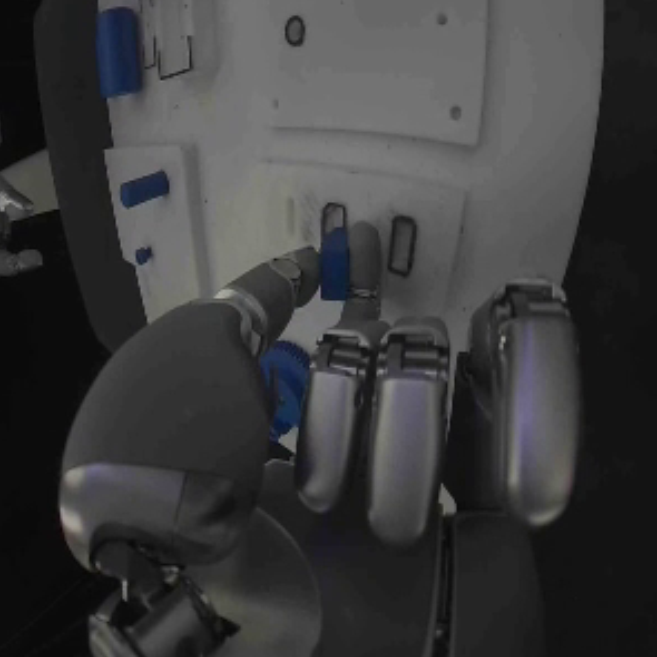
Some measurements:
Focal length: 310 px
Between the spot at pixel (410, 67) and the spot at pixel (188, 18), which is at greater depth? The spot at pixel (188, 18)
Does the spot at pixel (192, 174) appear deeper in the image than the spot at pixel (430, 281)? Yes
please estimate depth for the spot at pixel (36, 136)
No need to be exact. Approx. 828 mm
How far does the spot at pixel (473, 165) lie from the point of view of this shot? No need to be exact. Approx. 115 mm
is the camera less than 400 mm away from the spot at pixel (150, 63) Yes
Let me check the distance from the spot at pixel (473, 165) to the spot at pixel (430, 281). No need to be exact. Approx. 46 mm
